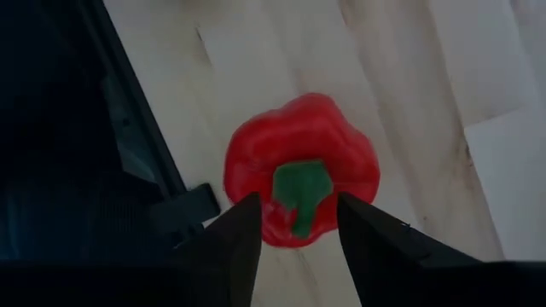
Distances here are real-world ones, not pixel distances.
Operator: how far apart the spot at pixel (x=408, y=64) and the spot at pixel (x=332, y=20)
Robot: 5.6 centimeters
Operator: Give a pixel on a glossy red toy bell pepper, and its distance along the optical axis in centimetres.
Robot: (x=300, y=166), 11.5 centimeters
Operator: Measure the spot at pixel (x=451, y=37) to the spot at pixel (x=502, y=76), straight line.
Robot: 3.9 centimeters
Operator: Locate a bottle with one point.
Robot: bottle not visible
